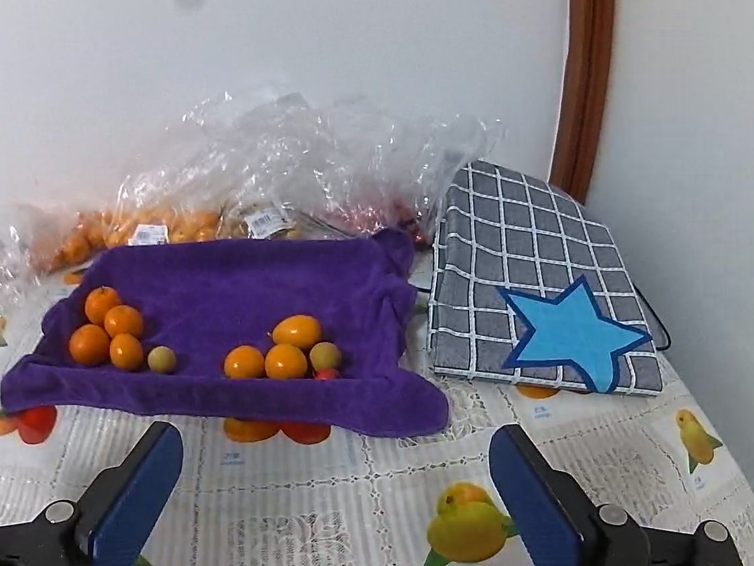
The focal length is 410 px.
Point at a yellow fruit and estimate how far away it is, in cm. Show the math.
Pixel: (300, 331)
Opposite edges: (272, 332), (321, 332)
Size in the image = 321 - 272 = 49 px
Actual size ≈ 4.3 cm
Distance = focal length × actual size / size in the image = 410 × 4.3 / 49 = 36.0 cm
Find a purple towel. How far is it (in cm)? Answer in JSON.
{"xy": [203, 298], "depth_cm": 42.5}
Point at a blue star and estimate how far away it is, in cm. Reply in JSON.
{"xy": [567, 331], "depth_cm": 34.8}
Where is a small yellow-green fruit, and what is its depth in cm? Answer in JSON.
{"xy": [162, 358], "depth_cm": 33.3}
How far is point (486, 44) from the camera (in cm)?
48.3
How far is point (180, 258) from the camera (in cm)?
45.3
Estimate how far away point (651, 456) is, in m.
0.254
